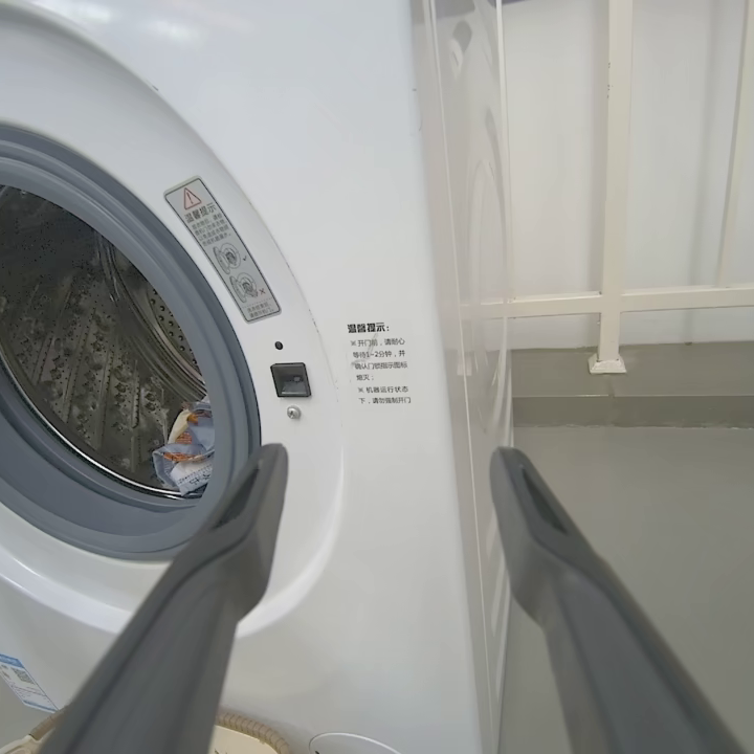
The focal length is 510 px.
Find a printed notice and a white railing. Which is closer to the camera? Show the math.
Printed notice: pixel (190, 197), depth ~ 27.0 cm
White railing: pixel (618, 300), depth ~ 96.2 cm
Depths: 27.0 < 96.2
Closer: printed notice
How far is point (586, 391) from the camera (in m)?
1.01
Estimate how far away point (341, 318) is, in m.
0.26
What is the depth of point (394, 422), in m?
0.28
